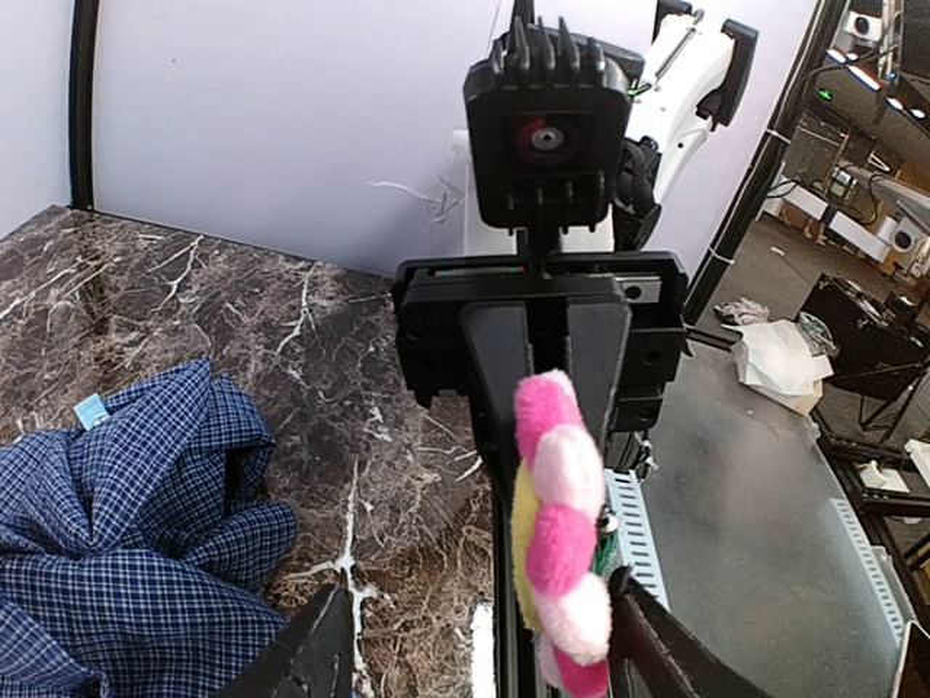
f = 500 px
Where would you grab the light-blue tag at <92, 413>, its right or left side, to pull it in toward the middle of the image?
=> right
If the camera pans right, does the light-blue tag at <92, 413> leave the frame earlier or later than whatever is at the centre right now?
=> earlier
